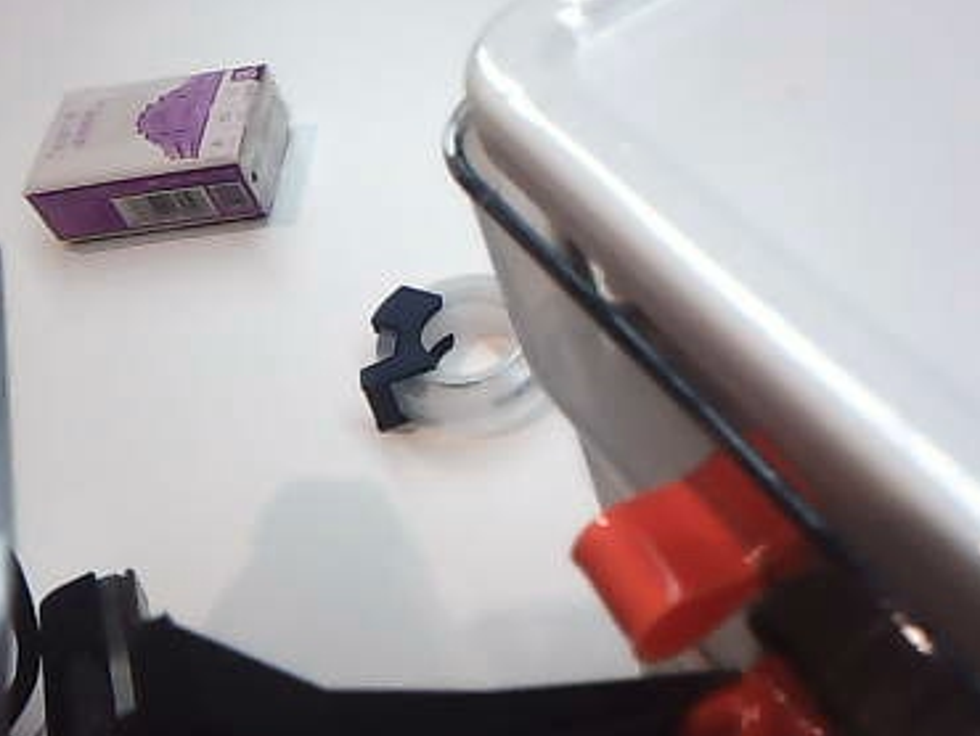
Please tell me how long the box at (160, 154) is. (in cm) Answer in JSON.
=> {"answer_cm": 8.3}
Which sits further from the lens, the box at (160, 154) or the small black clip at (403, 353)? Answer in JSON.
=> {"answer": "box"}
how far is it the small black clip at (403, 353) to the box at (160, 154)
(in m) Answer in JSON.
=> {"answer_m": 0.126}
